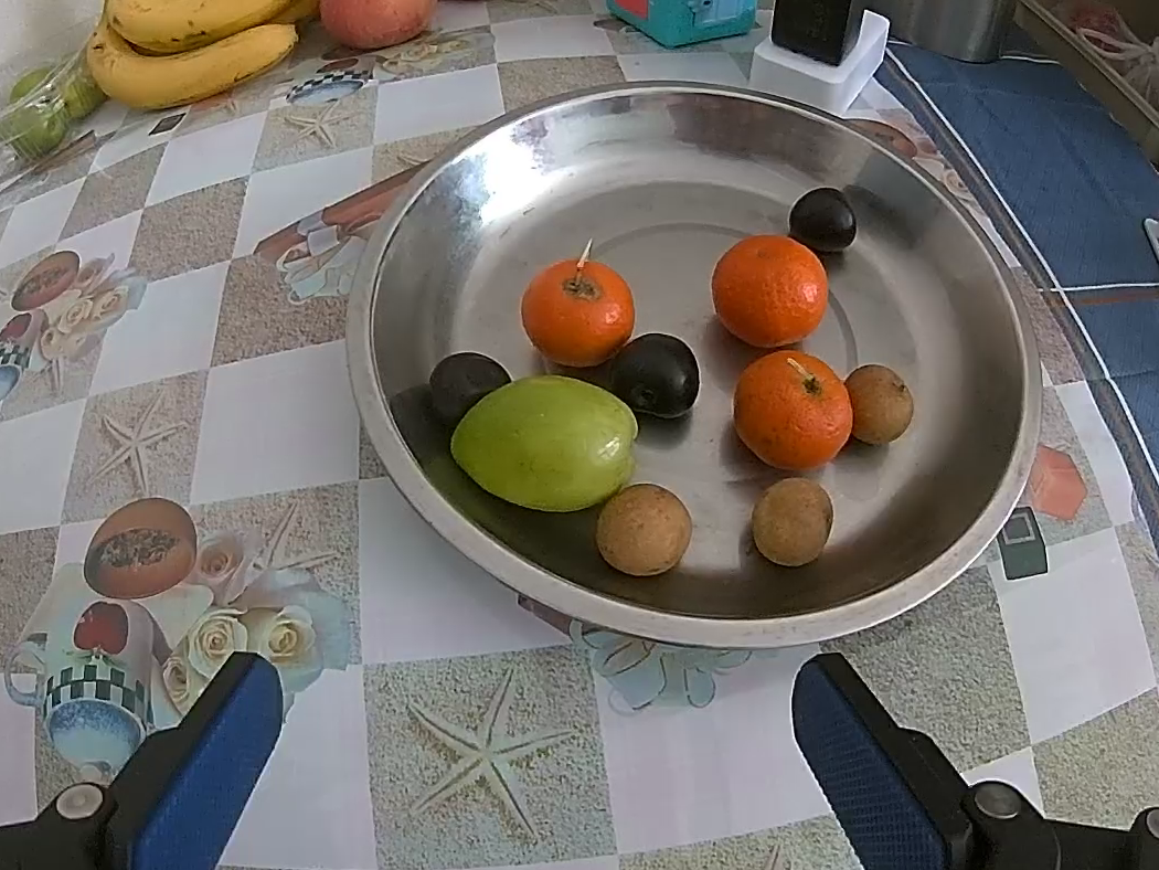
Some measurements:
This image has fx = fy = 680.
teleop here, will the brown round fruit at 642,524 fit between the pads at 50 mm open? Yes
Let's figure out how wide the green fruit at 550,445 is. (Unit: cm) 5 cm
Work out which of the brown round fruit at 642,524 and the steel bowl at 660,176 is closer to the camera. The brown round fruit
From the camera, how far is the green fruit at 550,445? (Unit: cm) 18 cm
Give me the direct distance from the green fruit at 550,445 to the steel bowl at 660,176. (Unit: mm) 153 mm
